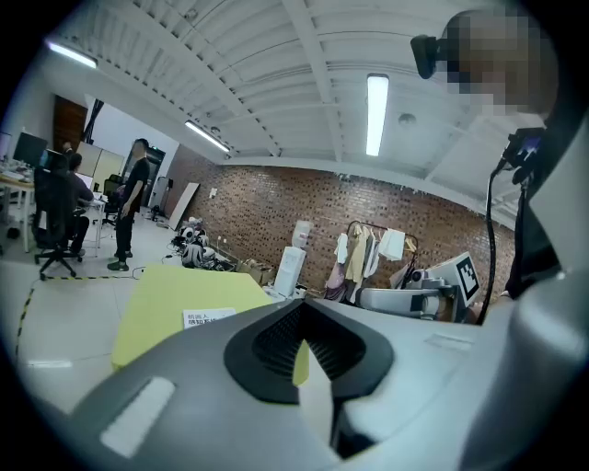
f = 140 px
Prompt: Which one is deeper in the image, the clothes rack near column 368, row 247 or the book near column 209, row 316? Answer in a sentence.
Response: That would be the clothes rack.

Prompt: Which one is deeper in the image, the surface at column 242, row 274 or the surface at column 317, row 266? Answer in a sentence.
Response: That would be the surface at column 317, row 266.

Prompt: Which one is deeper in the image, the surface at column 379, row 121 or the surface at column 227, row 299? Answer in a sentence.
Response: That would be the surface at column 379, row 121.

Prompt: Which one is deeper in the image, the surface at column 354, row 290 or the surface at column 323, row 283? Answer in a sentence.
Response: That would be the surface at column 323, row 283.

